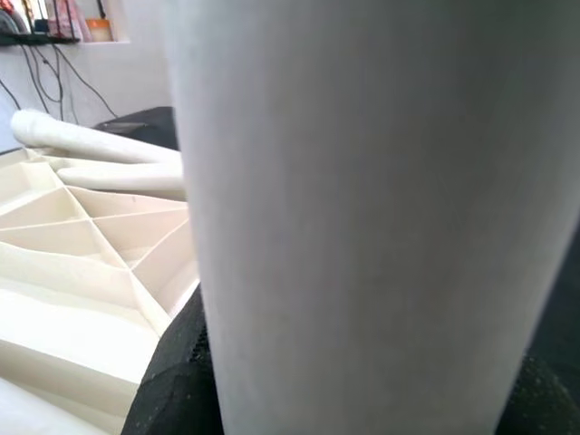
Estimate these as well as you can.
- What distance is the leg located at x=362, y=198 from the camera at in mm? Digits only.
= 44
- What's the distance to the spot at pixel x=542, y=248 from the camera position in mm? Digits only.
= 50
- Is distance camera to the spot at pixel x=401, y=241 smaller than 58 millimeters?
= Yes
- What distance is the spot at pixel x=398, y=243 from the camera at in mm? Digits only.
= 46
- Seen from the camera, which is farther off, the spot at pixel x=504, y=24 or the spot at pixel x=157, y=361?
= spot at pixel x=157, y=361
- Find the depth of the spot at pixel x=560, y=149. (in mm) Digits only.
= 44
- For the log: distance between the spot at pixel x=398, y=243 and the spot at pixel x=344, y=314 in mm? Digits only.
= 13
- Compute the norm of the vector from the spot at pixel x=157, y=361 to the leg located at x=362, y=198. (in mm) Digits only.
= 47
